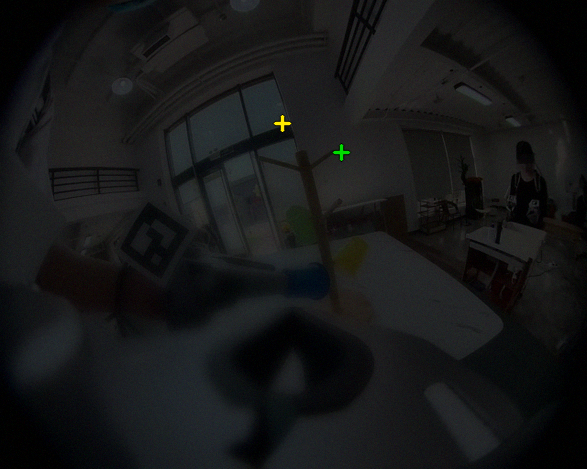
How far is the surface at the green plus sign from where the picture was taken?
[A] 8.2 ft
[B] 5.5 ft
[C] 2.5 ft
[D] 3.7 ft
[A]
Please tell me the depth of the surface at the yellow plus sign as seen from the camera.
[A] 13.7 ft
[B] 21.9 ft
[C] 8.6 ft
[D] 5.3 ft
[C]
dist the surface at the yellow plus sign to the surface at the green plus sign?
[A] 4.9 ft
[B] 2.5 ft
[A]
